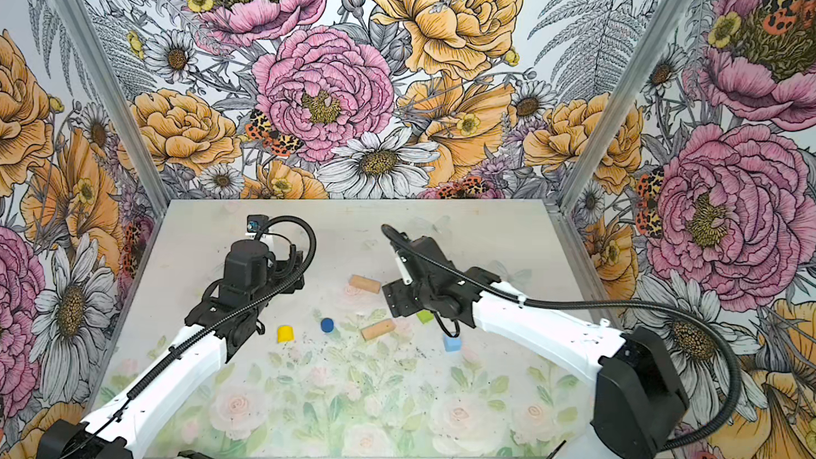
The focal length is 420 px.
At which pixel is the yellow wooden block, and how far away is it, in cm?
(285, 333), 95.9 cm
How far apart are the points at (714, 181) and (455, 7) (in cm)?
59.4
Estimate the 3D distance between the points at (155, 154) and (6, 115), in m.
0.443
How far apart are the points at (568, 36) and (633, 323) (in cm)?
67.4
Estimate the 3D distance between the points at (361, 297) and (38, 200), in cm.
68.2
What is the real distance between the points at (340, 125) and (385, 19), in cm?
27.4
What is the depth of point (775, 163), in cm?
67.5
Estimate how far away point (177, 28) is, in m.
0.890
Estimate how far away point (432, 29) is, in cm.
90.2
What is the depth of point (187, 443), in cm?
81.5
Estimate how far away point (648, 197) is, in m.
0.956
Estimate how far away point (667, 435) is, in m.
0.459
